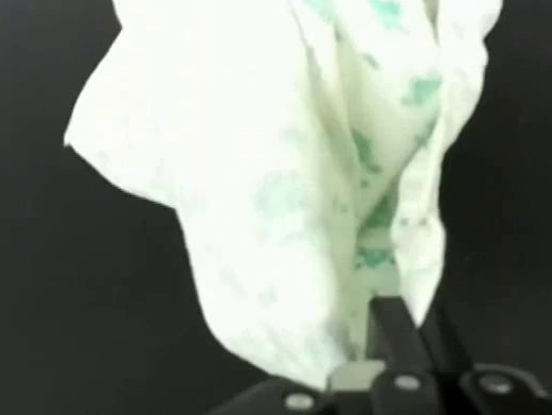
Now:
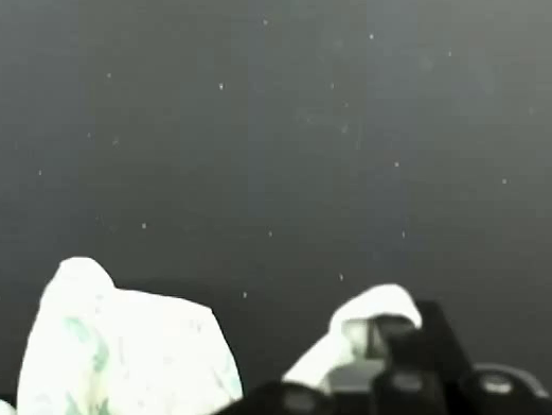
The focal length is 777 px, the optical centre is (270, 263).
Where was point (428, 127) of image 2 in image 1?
out of view
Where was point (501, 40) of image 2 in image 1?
out of view
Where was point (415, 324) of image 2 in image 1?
on the gripper
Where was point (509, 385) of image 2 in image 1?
on the gripper
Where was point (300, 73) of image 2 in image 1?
out of view
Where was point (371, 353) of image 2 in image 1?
on the gripper
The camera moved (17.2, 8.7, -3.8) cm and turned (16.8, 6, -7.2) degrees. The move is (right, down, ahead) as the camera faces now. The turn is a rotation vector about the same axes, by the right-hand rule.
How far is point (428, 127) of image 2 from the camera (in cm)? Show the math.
Same point in image 1: out of view, so can't triangulate
Estimated depth ≈ 35.0 cm
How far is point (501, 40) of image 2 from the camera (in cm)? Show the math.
Same point in image 1: out of view, so can't triangulate
Estimated depth ≈ 34.4 cm
